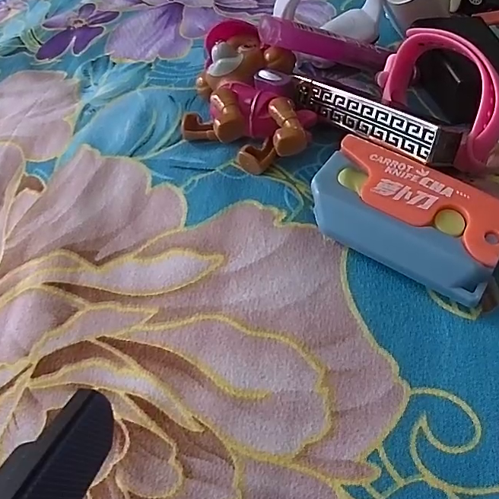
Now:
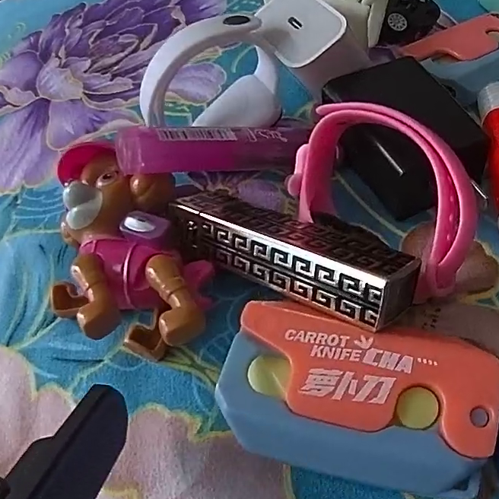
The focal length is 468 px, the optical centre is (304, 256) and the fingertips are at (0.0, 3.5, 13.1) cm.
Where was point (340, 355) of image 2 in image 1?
[404, 176]
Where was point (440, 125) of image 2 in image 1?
[493, 59]
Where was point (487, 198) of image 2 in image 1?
out of view
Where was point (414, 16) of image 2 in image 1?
out of view
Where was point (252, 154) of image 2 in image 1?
[355, 56]
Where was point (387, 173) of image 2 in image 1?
[449, 88]
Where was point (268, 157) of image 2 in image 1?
[366, 60]
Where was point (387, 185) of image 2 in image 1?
[447, 98]
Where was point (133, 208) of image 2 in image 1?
[264, 68]
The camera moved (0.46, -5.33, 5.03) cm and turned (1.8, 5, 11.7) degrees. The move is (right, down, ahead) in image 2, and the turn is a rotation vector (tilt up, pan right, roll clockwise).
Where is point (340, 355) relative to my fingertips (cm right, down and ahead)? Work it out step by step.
Same point in image 1: (404, 176)
Lens distortion: small
Corrected for the turn = (404, 176) rotated by (-1.8, -5, -11.7) degrees = (345, 178)
Shift in y = 178 − 355 = -177 px
Pixels from centre = 178 − 256 = -78 px
Depth = (focal length × move down − pixels from centre × move ahead) / shift = (468 × (-5.33) − (-78) × 5.03) / (-177) = (-2494.44 − (-392.34)) / (-177) = -2102.1 / (-177) = 11.9 cm
Right of the camera = (x − centre x) × depth / focal length = (340 − 304) × 11.9 / 468 = 0.9 cm
Down from the camera = (y − centre y) × depth / focal length = (355 − 256) × 11.9 / 468 = 2.5 cm
Offset = (right, down, depth) − fingertips = (0.9, 2.5, 11.9) − (0.0, 3.5, 13.1) = (0.9, -1.0, -1.2) cm
Between the fingers? maybe
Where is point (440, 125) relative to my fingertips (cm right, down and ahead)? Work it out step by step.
Same point in image 1: (493, 59)
Lens distortion: too large to triangulate
Estimated depth ≈ 14.6 cm
Right of the camera ≈ 4.5 cm
Down from the camera ≈ -4.4 cm
Offset = (right, down, depth) − fingertips = (4.5, -4.4, 14.6) − (0.0, 3.5, 13.1) = (4.5, -7.9, 1.5) cm
Between the fingers? no
